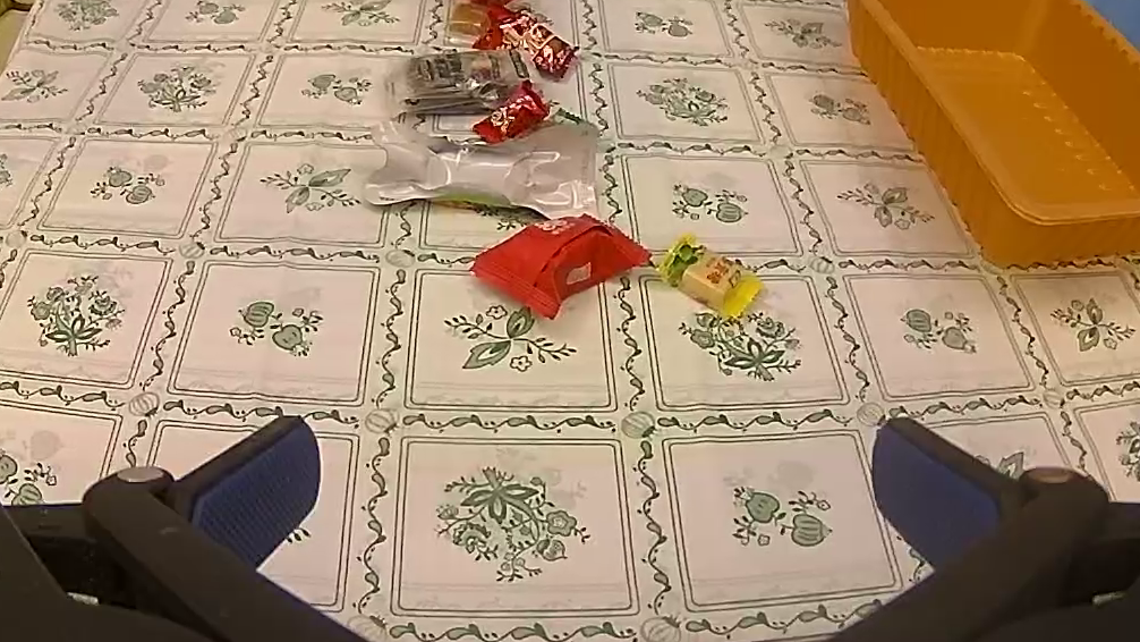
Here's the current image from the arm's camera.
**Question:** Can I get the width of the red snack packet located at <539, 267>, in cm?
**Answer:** 3.4

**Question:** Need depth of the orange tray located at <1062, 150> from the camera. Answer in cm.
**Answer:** 51.7

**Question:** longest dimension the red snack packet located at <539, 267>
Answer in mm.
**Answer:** 59

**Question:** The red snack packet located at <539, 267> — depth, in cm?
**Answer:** 36.3

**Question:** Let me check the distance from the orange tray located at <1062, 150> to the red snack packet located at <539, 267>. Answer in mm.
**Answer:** 382

